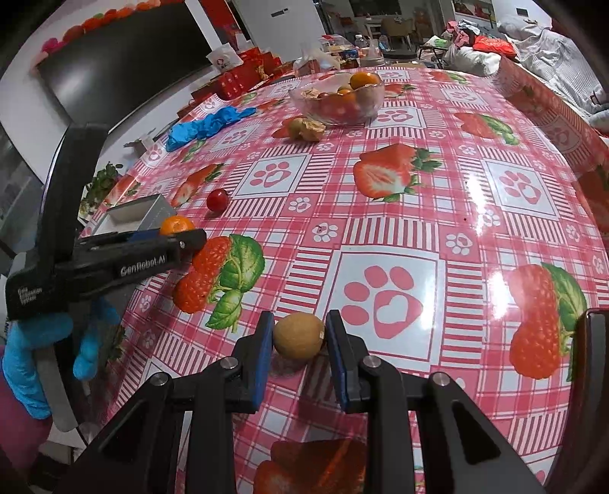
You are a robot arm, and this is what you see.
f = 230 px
[request] closest to cam between the spot at pixel (418, 126) and the spot at pixel (419, 224)?
[reply] spot at pixel (419, 224)
[request] closest to cam between the spot at pixel (254, 137) and the spot at pixel (476, 357)?
[reply] spot at pixel (476, 357)
[request] closest to cam between the spot at pixel (193, 153) and the spot at pixel (121, 130)?
[reply] spot at pixel (193, 153)
[request] Give the 3D distance separating the spot at pixel (474, 329) and the spot at pixel (419, 224). Report lengths in centimeters. Just the number.
[reply] 8.0
